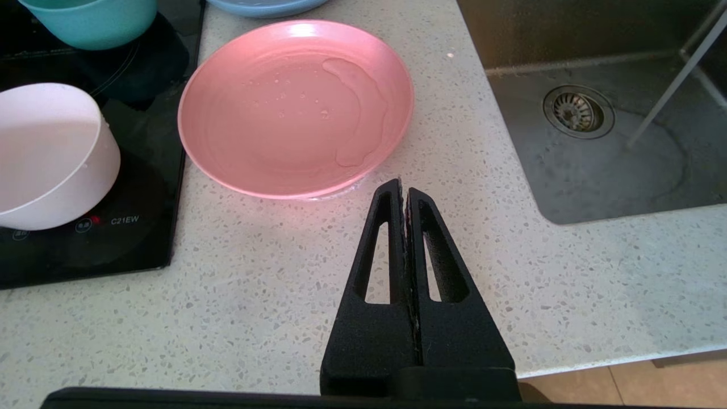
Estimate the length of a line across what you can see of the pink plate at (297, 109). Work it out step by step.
Actual span ≈ 20.2 cm
Edge pixels: (179, 109), (412, 109)
Apparent span = 412 - 179 = 233 px
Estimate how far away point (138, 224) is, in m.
0.295
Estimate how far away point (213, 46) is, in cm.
39.9
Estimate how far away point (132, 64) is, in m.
0.390
